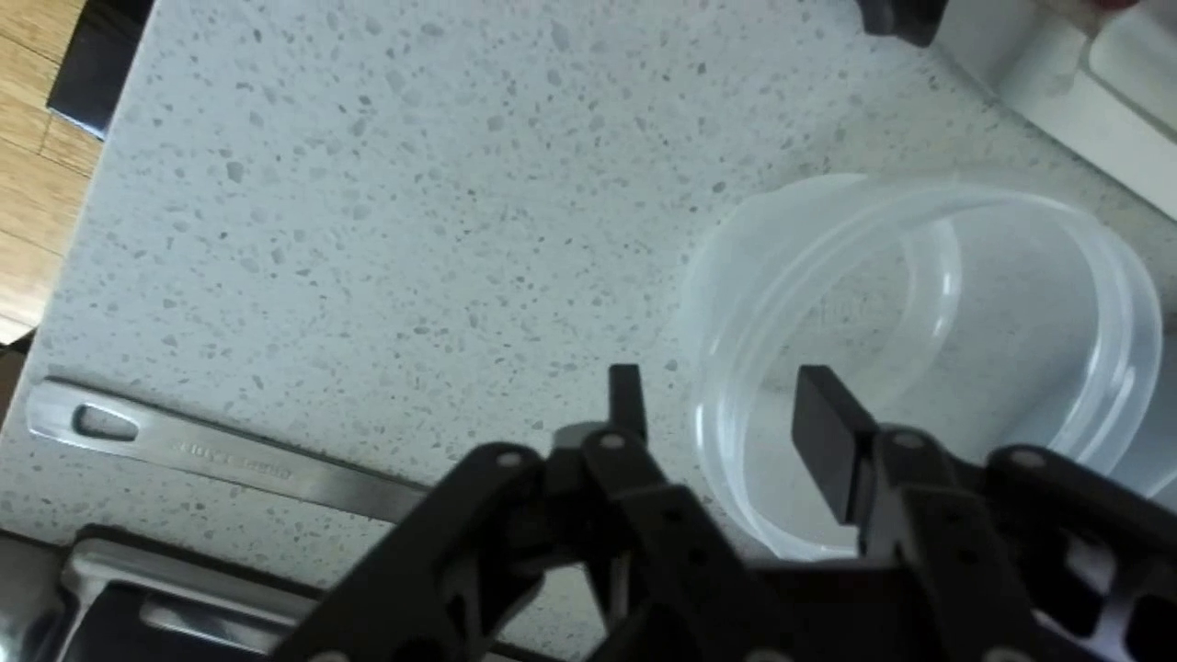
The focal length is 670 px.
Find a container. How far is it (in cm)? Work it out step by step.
Pixel: (950, 286)
Edges: (691, 410), (1142, 266)
Size in pixels = √((1142 − 691)² + (410 − 266)²) = 473 px
Actual size ≈ 16.2 cm
Distance from the camera = focal length × actual size / size in pixels = 670 × 16.2 / 473 = 22.9 cm
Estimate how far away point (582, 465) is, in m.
0.121
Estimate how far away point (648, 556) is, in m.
0.088
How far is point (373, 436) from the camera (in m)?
0.227
